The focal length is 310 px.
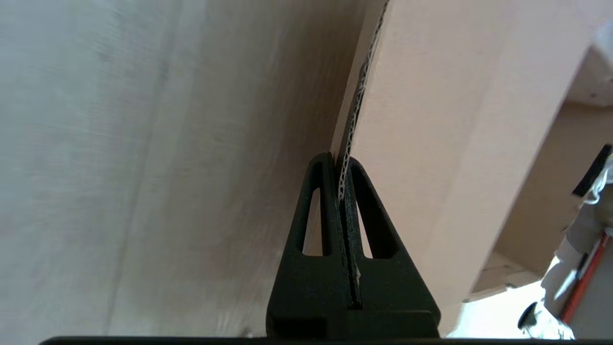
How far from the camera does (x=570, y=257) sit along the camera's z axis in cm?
114.5

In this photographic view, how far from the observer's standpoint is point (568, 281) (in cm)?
123.0

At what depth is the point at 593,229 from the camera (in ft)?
3.861

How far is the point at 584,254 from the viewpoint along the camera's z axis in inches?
48.25
